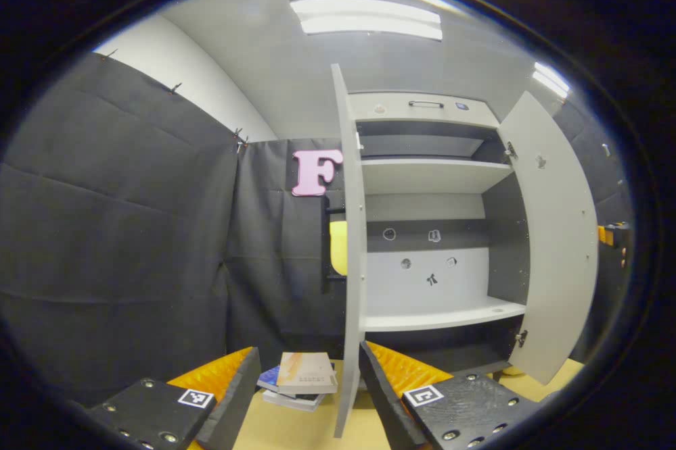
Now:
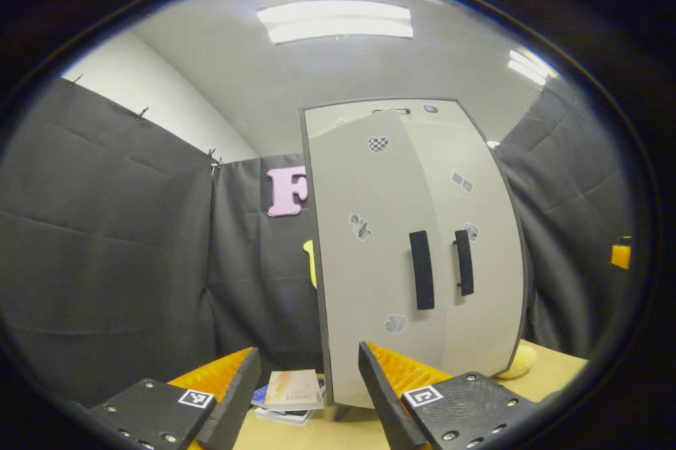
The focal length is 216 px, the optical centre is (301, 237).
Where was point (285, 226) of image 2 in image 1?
[309, 206]
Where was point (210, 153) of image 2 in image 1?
[237, 132]
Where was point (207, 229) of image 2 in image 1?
[229, 204]
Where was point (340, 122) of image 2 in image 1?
[379, 108]
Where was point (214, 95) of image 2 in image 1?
[242, 78]
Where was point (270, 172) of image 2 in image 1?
[297, 154]
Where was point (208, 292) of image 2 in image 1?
[224, 267]
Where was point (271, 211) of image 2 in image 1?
[295, 191]
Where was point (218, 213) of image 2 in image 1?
[242, 190]
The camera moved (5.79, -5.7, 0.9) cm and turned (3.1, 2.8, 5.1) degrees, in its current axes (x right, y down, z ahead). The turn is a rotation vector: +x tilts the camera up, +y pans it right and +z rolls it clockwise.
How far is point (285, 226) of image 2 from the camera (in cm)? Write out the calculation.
In image 1: (309, 206)
Lens distortion: small
Without the rotation = (309, 206) rotated by (-3.1, -2.8, -5.1) degrees = (296, 218)
Shift in x = 296 - 285 = 11 px
Pixels from centre = 296 - 301 = -5 px
Depth = (focal length * move right - pixels from centre * move ahead) / shift = (216 * 5.79 - (-5) * 0.9) / 11 = (1250.64 - (-4.5)) / 11 = 1255.14 / 11 = 114.1 cm
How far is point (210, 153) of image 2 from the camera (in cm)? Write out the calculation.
In image 1: (237, 132)
Lens distortion: too large to triangulate
Estimated depth ≈ 133.4 cm
